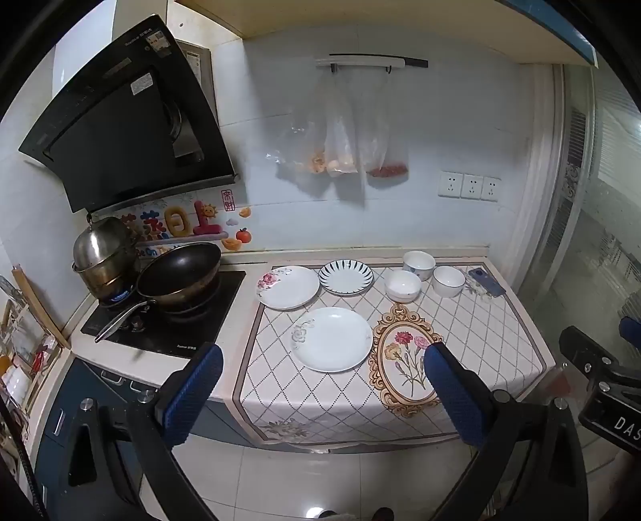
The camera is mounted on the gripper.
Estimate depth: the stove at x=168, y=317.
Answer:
approx. 69.8 centimetres
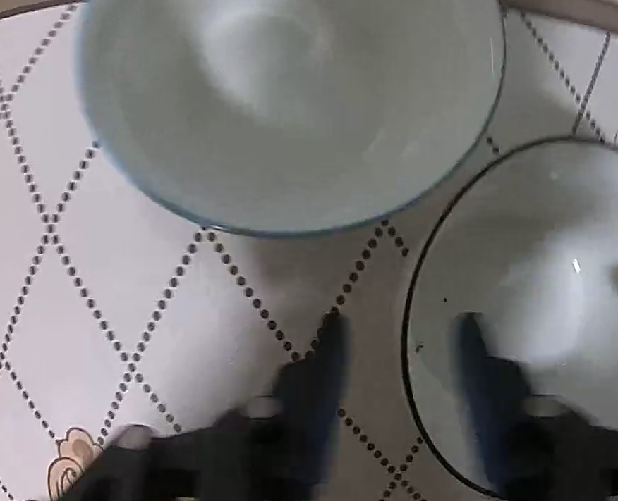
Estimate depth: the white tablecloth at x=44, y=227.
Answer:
approx. 16.3 centimetres
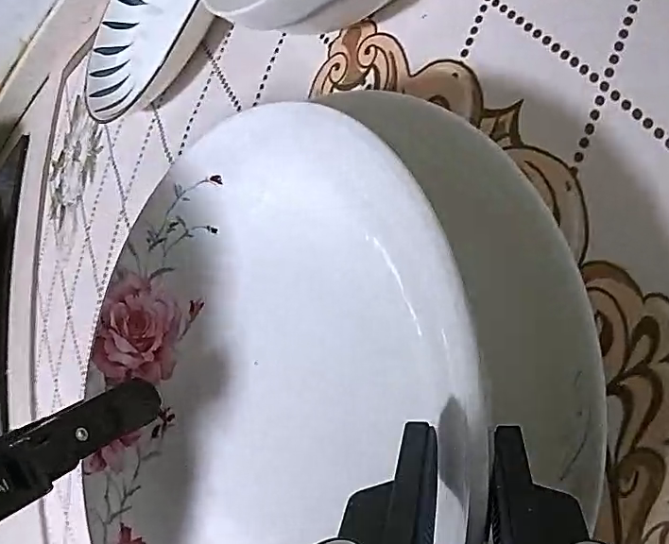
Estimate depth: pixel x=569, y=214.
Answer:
approx. 15.4 centimetres
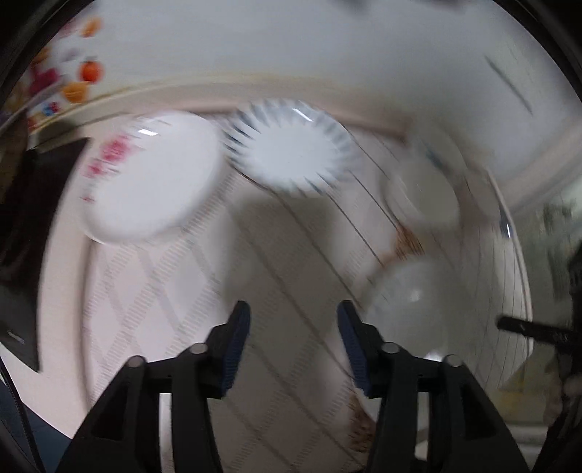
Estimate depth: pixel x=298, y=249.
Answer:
approx. 27.8 centimetres
